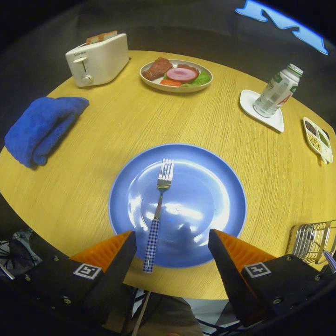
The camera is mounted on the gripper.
(1) Along the viewing direction, how far away is the bottle at (x=277, y=91) (meters)?
Solution: 0.240 meters
(2) Camera-to-blue plate at (x=217, y=186) range (meters)?
Solution: 0.243 meters
(3) How much distance separates the camera from the fork at (x=157, y=214) (meters)?
Solution: 0.207 meters
(4) Where along the depth axis is pixel (x=200, y=269), counting from the camera (meters)?
Solution: 0.193 meters
(5) I need to know: is pixel (x=169, y=124) nearer the camera than pixel (x=208, y=96) is?
Solution: yes
(6) Which sits further from the lens, pixel (x=99, y=101) or pixel (x=241, y=180)?
Solution: pixel (x=99, y=101)
(7) What depth does the camera see pixel (x=272, y=189) at (meters)?
Solution: 0.254 meters
(8) What is the distance between the fork at (x=157, y=214) and the blue plate at (x=217, y=186), measured point to point (meters)?
Solution: 0.111 meters
